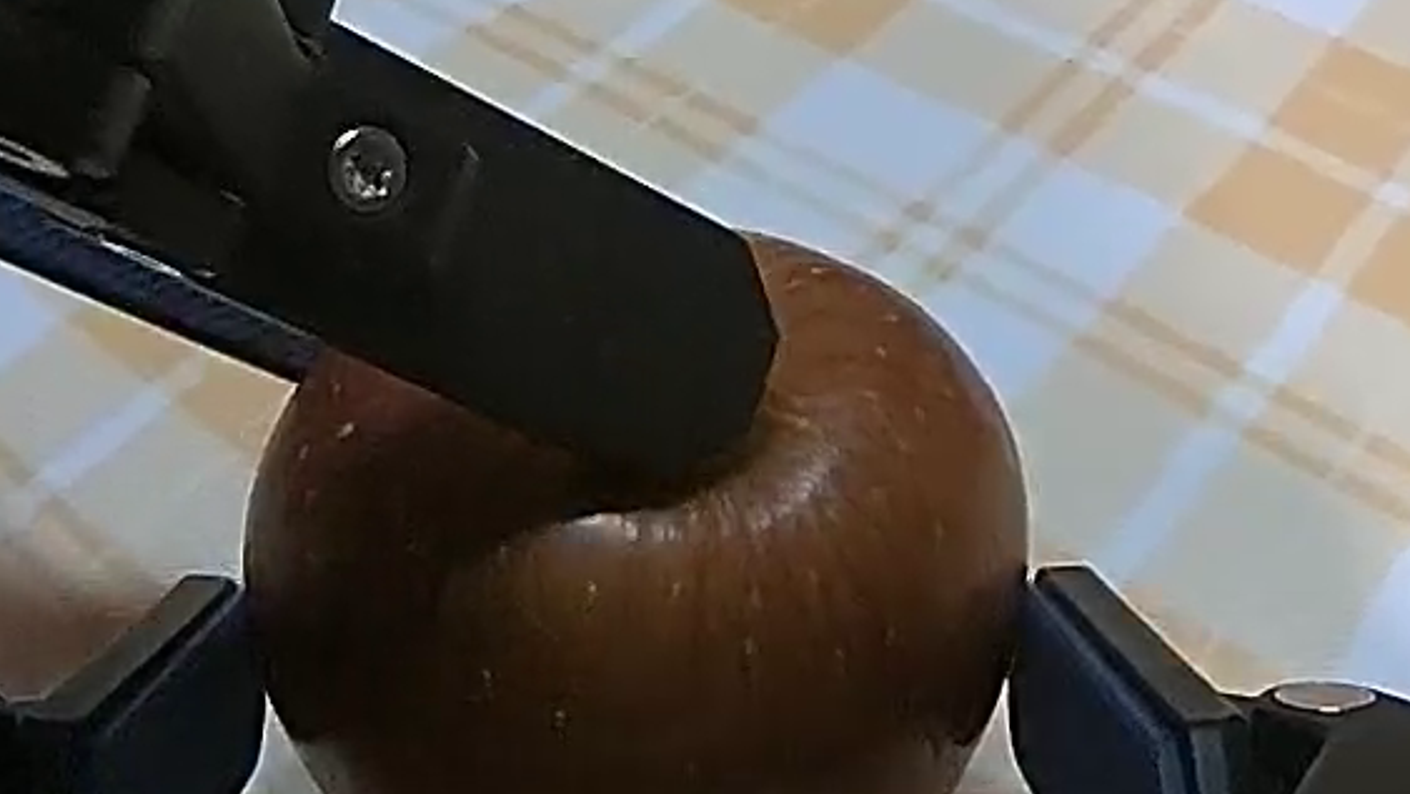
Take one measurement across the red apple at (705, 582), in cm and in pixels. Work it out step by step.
True size ≈ 5.6 cm
Edges: (270, 702), (1023, 495)
Size in the image = √((1023 - 270)² + (702 - 495)²) = 781 px
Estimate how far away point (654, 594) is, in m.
0.119
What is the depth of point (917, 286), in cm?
23.3
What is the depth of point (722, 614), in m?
0.119
